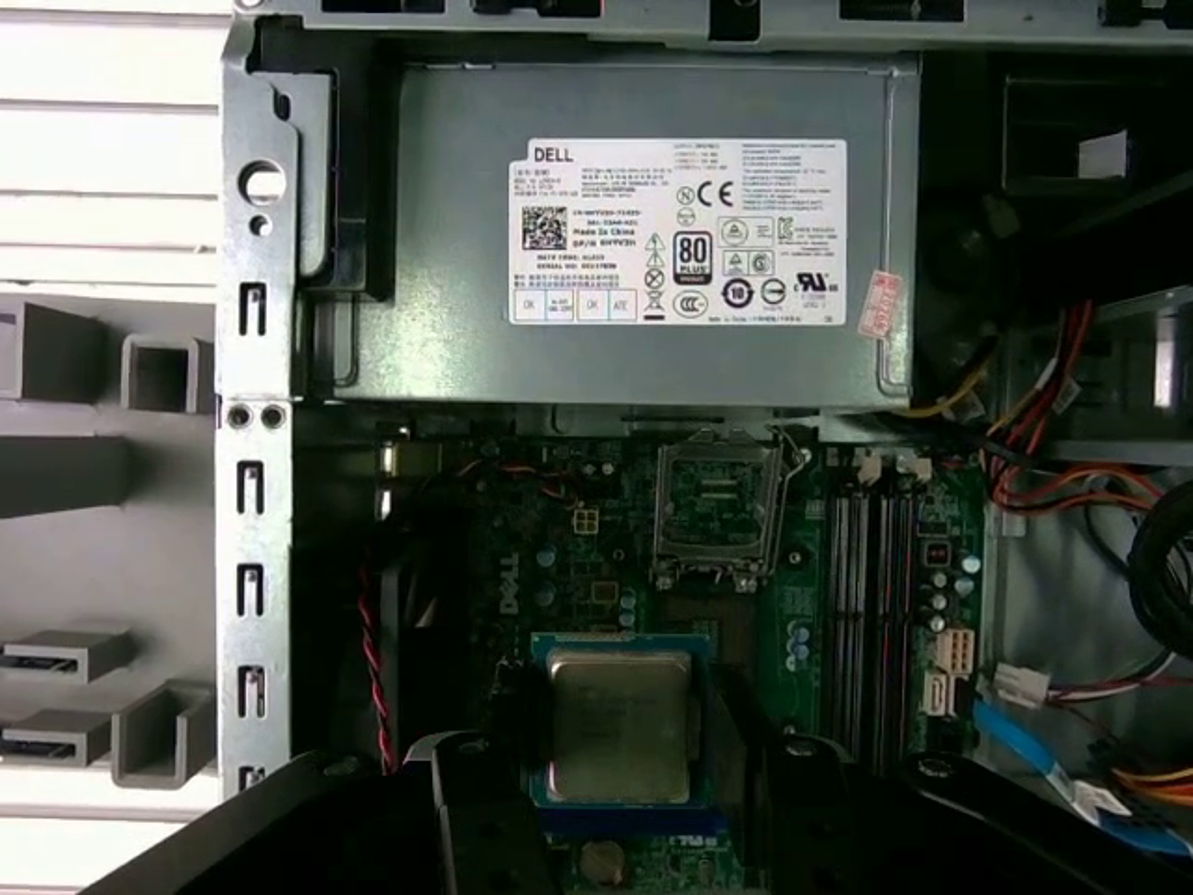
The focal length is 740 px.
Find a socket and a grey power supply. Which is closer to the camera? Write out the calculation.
Socket: at (718, 504), depth ≈ 31.4 cm
Grey power supply: at (636, 206), depth ≈ 17.0 cm
Depths: 17.0 < 31.4
Closer to the camera: grey power supply
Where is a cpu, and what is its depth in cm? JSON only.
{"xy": [621, 718], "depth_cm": 15.9}
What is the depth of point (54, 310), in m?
0.30
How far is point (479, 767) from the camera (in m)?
0.10
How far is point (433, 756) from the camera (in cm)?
11.0
